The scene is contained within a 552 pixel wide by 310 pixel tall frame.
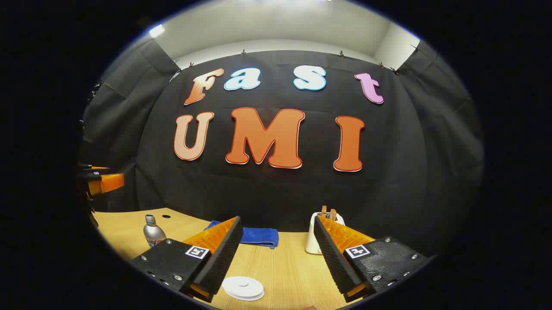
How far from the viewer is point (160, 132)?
2.426 feet

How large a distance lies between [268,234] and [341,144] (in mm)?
578

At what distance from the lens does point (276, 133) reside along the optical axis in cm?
63.2

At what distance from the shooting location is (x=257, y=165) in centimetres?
63.9

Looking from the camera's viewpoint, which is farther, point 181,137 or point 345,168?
point 181,137

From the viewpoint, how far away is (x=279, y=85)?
2.151ft

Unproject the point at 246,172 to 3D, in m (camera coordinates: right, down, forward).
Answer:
(-0.148, 0.076, 0.644)

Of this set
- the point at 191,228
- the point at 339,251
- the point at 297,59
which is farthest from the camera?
the point at 297,59

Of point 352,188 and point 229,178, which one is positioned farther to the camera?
point 229,178

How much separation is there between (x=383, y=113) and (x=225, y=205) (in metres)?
1.02

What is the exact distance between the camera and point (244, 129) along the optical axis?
0.65 m

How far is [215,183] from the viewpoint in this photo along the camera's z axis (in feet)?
2.14

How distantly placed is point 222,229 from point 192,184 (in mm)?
709

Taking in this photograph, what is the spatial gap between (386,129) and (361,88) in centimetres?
30.3

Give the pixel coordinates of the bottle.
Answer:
(152,232)

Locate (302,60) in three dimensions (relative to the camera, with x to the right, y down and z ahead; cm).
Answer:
(15.7, -70.9, 65.4)

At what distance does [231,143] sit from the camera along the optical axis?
0.66 m

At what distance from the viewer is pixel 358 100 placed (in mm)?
580
